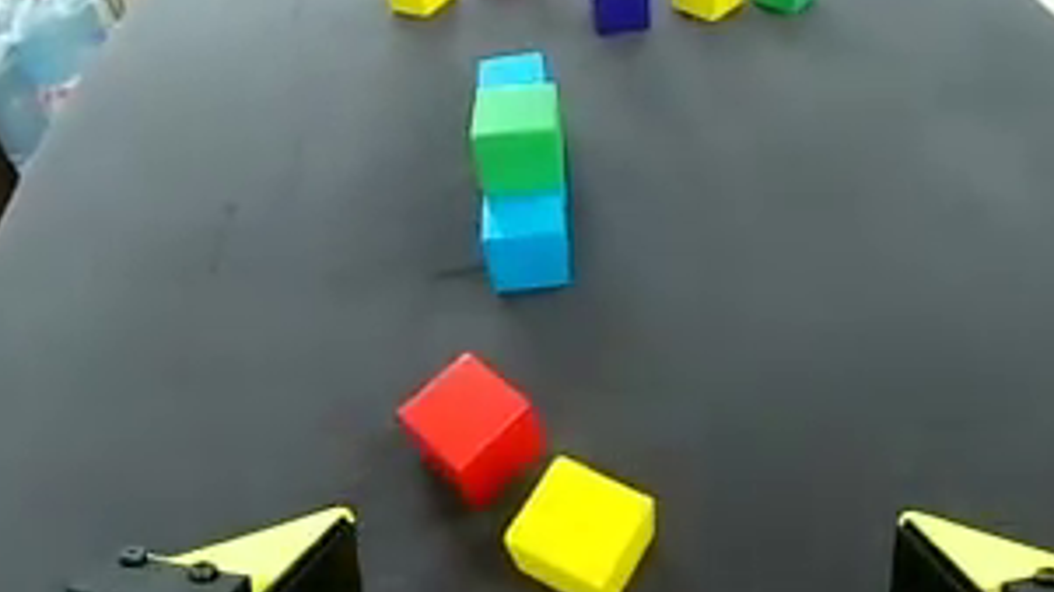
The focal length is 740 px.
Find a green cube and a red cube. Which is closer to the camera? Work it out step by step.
Green cube: pixel (512, 117), depth ≈ 26.2 cm
Red cube: pixel (474, 429), depth ≈ 21.5 cm
Compare the depths: 21.5 < 26.2
Closer to the camera: red cube
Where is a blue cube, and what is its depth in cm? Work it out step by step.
Location: (523, 229)
Opposite edges: (521, 198), (529, 288)
Apparent size = √((529 - 521)² + (288 - 198)²) = 90 px
Real size ≈ 3.4 cm
Distance = focal length · real size / apparent size = 740 · 3.4 / 90 = 28.0 cm
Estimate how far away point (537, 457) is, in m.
0.24
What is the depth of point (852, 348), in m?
0.26
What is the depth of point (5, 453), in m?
0.23
